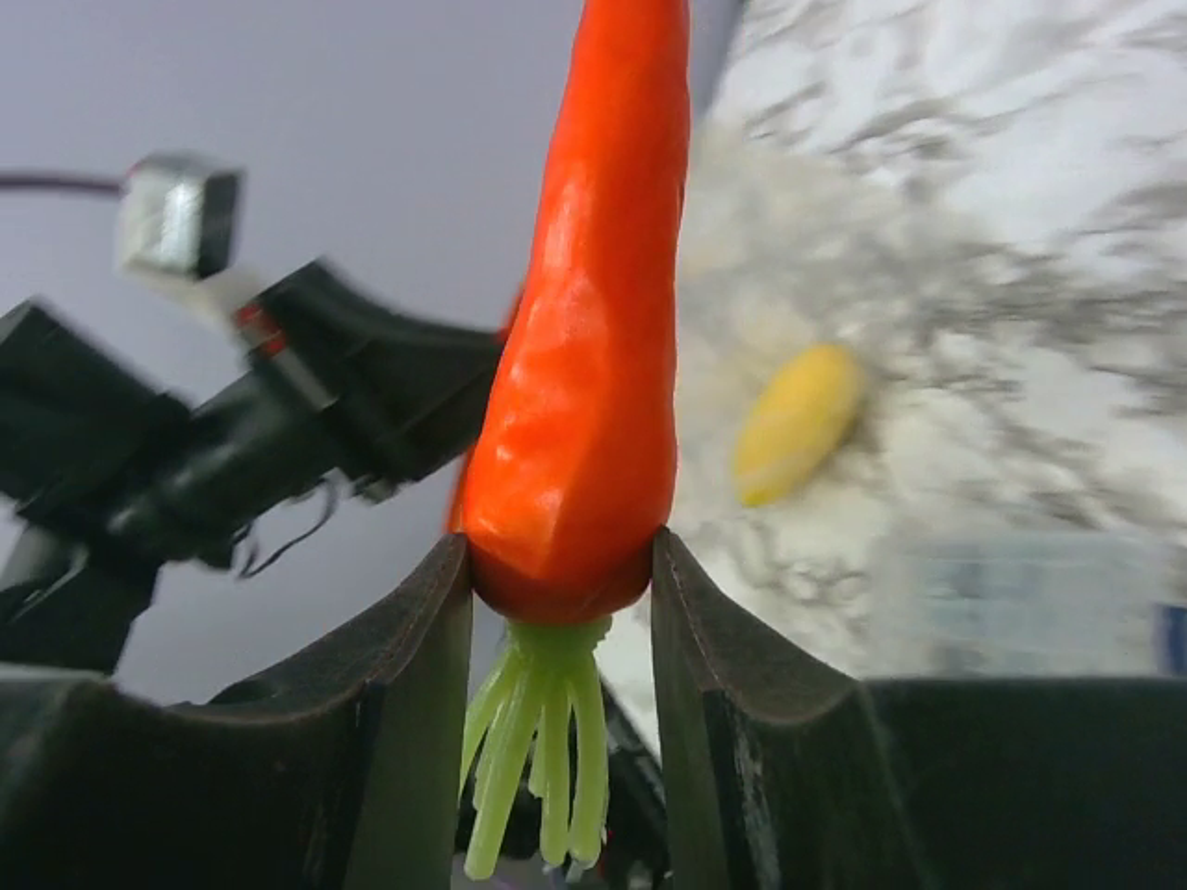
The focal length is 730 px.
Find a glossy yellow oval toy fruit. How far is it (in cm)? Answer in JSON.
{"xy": [805, 408], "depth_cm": 44.8}
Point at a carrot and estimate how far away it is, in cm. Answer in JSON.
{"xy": [570, 473], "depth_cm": 13.1}
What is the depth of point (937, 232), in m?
0.445
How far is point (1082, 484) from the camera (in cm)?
34.1
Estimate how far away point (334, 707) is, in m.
0.061
